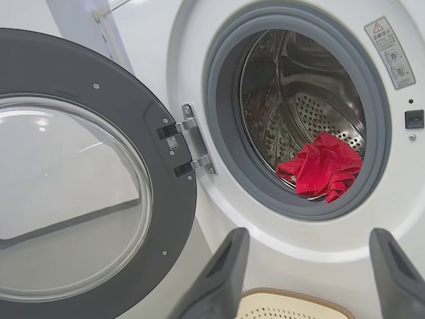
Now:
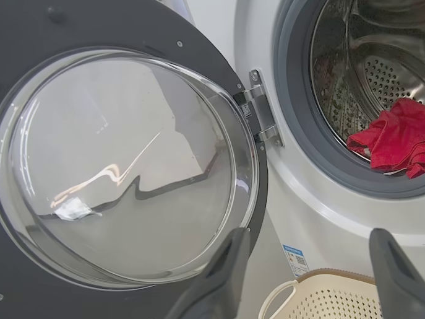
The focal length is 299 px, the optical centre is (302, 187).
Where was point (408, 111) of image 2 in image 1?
[328, 144]
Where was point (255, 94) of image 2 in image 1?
[188, 126]
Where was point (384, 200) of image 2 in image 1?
[308, 222]
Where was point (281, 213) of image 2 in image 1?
[216, 234]
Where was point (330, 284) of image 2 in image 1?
[265, 303]
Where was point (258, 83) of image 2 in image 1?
[190, 116]
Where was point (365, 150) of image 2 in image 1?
[292, 177]
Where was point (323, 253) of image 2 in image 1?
[255, 273]
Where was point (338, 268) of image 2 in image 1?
[272, 287]
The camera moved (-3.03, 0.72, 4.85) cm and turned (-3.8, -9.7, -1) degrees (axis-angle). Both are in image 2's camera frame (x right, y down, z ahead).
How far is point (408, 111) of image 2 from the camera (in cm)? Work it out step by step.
Match in image 1: (328, 144)
Lens distortion: small
Corrected for the turn = (328, 144) rotated by (3.8, 9.7, 1) degrees = (382, 123)
Parallax in x = 382 - 408 = -26 px
Pixels from centre = 382 - 302 = 80 px
Depth = (focal length * move right - pixels from centre * move ahead) / parallax = (299 * (-3.03) - 80 * 4.85) / (-26) = (-905.97 - 388) / (-26) = -1293.97 / (-26) = 49.8 cm
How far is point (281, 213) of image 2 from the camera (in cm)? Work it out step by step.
Match in image 1: (216, 234)
Lens distortion: small
Corrected for the turn = (216, 234) rotated by (3.8, 9.7, 1) degrees = (269, 212)
Parallax in x = 269 - 281 = -12 px
Pixels from centre = 269 - 302 = -33 px
Depth = (focal length * move right - pixels from centre * move ahead) / parallax = (299 * (-3.03) - (-33) * 4.85) / (-12) = (-905.97 - (-160.05)) / (-12) = -745.92 / (-12) = 62.2 cm
